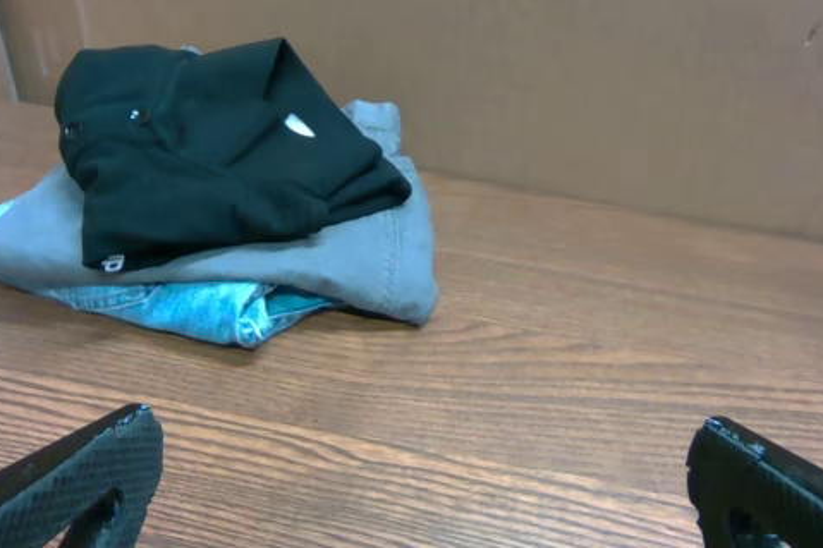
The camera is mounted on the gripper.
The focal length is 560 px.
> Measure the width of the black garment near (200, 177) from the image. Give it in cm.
My estimate is 19.3 cm.
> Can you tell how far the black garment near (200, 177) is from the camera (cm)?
33.4 cm from the camera.
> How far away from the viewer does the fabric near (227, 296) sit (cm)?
I'd say 32.3 cm.
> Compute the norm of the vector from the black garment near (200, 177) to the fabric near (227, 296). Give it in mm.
Around 74 mm, point to point.
